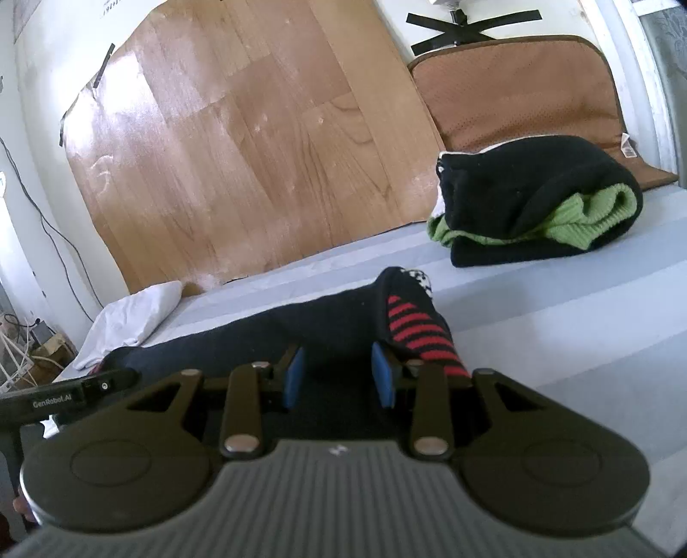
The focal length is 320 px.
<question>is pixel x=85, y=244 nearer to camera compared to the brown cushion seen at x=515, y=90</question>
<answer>no</answer>
